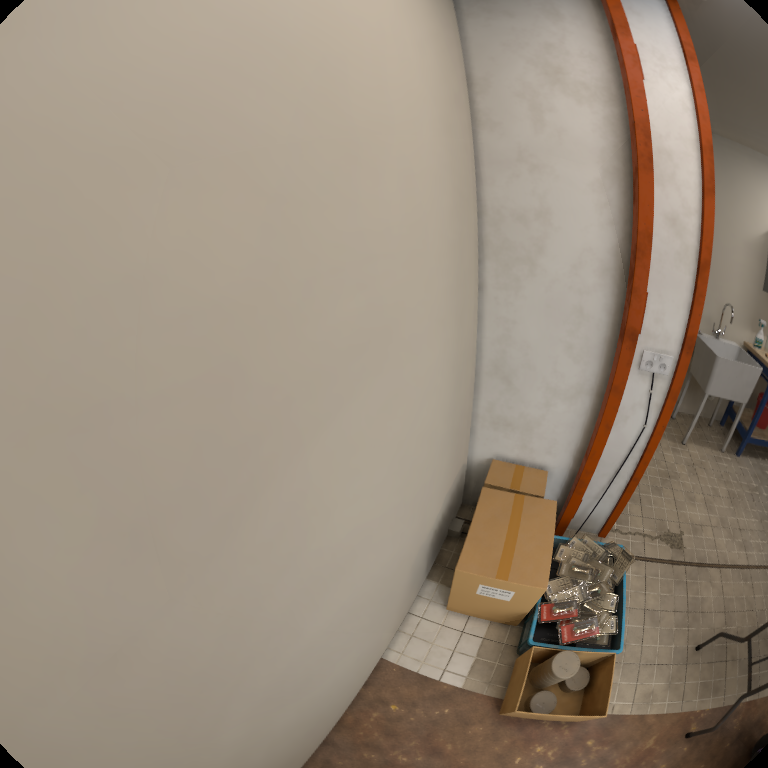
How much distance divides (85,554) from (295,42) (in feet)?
1.969

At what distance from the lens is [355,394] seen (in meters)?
0.520

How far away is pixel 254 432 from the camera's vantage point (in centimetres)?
33.8

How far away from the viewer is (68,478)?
151 millimetres

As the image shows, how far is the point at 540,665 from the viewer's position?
31.73 inches

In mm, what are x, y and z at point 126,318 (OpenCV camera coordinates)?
(-203, -52, 188)

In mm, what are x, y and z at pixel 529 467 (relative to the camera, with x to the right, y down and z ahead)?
(731, 420, 1444)

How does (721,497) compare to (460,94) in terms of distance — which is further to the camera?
(721,497)

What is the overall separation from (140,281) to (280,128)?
9.18 inches

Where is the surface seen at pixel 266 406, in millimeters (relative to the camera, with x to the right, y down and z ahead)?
(-136, 26, 349)

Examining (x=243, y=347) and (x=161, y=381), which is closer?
(x=161, y=381)

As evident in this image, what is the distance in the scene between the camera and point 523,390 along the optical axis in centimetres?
130.8

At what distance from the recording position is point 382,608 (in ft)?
2.904

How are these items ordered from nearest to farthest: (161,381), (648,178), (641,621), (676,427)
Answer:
1. (161,381)
2. (648,178)
3. (641,621)
4. (676,427)

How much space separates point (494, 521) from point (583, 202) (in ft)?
4.209

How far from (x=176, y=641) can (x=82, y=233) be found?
0.432 meters

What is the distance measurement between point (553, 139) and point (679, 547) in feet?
7.372

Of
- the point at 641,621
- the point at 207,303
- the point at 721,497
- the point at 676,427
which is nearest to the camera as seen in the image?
the point at 207,303

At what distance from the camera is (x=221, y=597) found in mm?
303

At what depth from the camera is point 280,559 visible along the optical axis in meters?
0.404

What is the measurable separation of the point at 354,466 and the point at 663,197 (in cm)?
130.8

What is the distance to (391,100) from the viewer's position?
0.429m

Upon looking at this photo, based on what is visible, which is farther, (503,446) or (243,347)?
(503,446)
